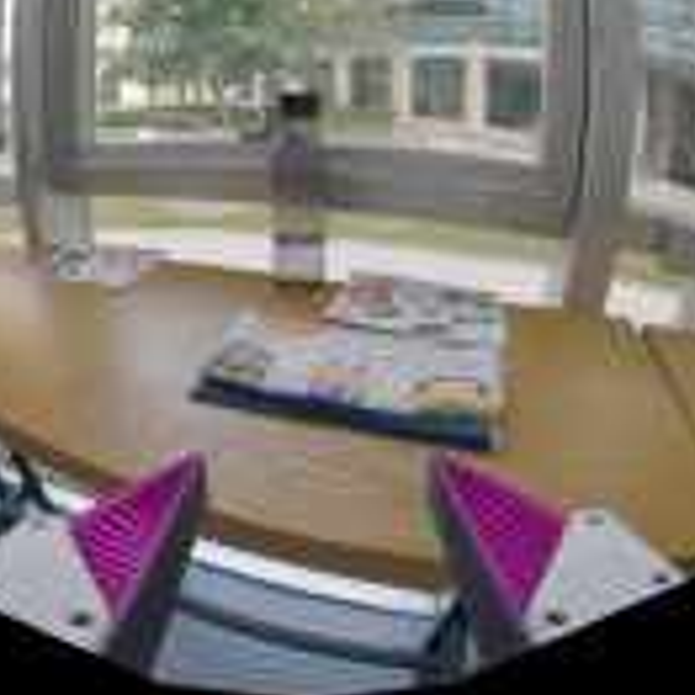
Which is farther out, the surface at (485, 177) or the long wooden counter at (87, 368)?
I think the surface at (485, 177).

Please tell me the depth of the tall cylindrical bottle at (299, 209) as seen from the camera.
It's roughly 17.7 inches from the lens.

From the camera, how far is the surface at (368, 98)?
21.5 inches.

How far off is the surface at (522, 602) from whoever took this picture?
The depth is 3.2 inches.

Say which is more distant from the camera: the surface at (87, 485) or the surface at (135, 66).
The surface at (135, 66).

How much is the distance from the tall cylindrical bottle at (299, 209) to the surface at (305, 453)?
Close to 10.6 inches.

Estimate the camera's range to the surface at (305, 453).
Looks like 10.8 inches.

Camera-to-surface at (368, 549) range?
Roughly 8.6 inches from the viewpoint.

